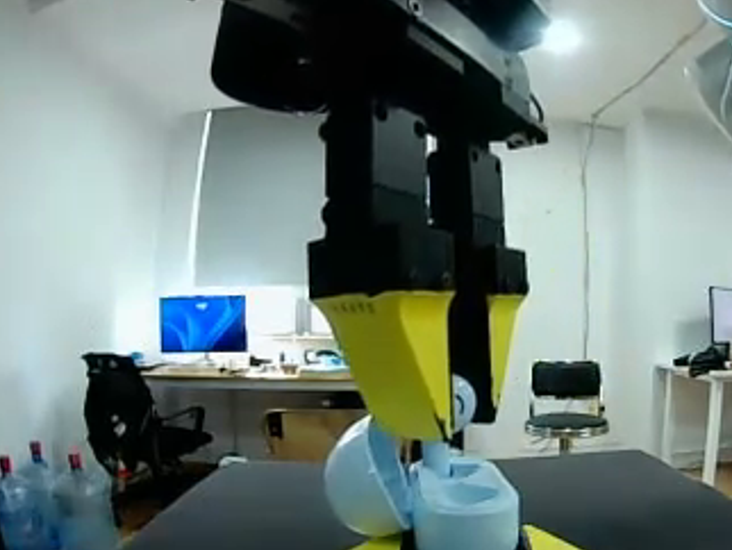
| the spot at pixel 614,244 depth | 2815 mm. |
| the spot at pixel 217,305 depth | 2831 mm. |
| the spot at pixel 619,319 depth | 2750 mm. |
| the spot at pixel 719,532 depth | 317 mm. |
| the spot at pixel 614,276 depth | 2788 mm. |
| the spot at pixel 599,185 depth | 2881 mm. |
